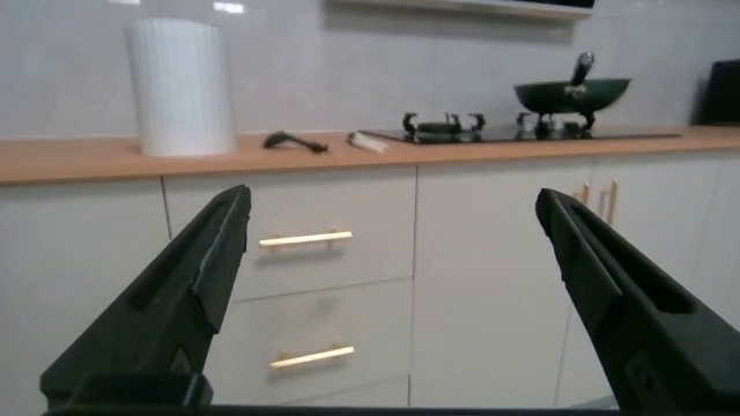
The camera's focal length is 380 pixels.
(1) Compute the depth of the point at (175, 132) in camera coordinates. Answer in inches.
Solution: Around 22.5 inches.
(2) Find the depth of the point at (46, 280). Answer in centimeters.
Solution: About 54.3 centimeters from the camera.
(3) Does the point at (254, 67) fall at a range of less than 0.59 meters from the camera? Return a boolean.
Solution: False
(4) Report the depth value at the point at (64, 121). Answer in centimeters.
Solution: Estimated at 97.8 centimeters.
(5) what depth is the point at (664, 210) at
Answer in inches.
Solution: About 37.1 inches.
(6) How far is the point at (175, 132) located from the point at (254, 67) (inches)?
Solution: Approximately 23.2 inches.
